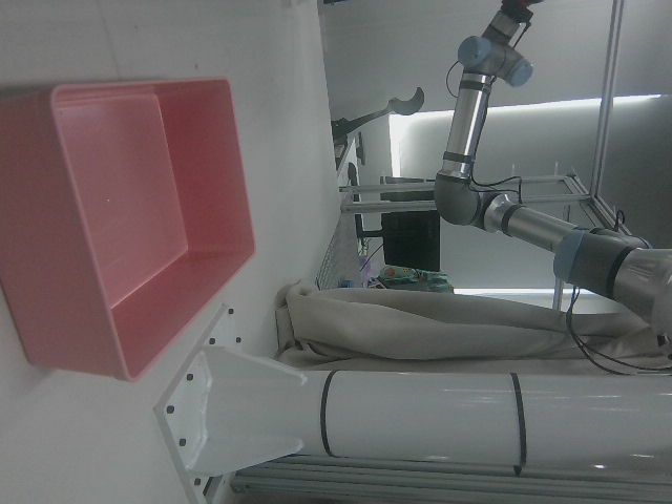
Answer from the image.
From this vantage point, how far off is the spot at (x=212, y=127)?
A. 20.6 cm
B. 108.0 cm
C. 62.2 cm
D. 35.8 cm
C
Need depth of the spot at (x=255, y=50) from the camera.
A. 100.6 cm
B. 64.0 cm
A
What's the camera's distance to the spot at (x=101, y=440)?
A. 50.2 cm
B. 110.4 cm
A
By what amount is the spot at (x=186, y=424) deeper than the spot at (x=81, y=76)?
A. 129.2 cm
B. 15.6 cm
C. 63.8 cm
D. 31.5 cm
B
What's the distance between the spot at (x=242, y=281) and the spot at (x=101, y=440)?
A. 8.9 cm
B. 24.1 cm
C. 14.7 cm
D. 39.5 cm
D
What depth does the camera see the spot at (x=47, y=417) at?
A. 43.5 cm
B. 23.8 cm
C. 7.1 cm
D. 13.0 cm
A
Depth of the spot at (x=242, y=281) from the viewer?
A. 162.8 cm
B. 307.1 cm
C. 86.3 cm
C
